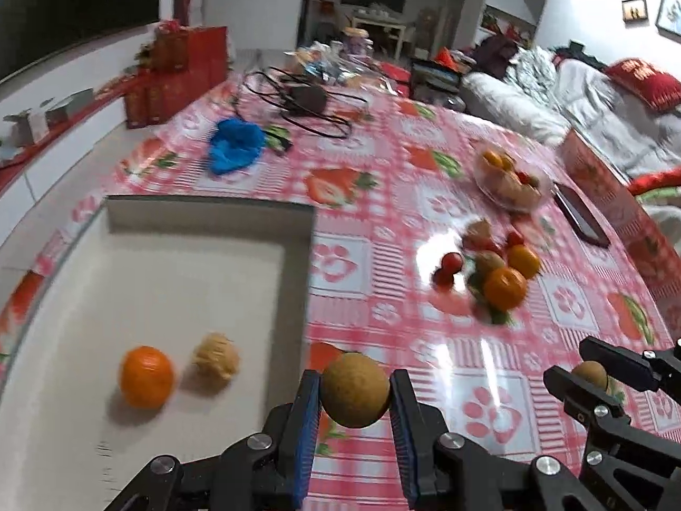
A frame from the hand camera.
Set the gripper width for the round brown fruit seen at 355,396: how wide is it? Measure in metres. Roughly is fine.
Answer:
0.02 metres.
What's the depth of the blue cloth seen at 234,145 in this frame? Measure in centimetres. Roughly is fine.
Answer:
36 centimetres.
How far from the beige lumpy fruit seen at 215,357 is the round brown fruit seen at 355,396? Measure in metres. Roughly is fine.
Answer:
0.10 metres.
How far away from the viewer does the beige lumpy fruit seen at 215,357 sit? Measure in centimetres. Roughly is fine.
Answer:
17 centimetres.
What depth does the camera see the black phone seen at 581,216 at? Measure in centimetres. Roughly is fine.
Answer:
41 centimetres.
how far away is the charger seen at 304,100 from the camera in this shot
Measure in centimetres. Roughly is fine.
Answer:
45 centimetres.
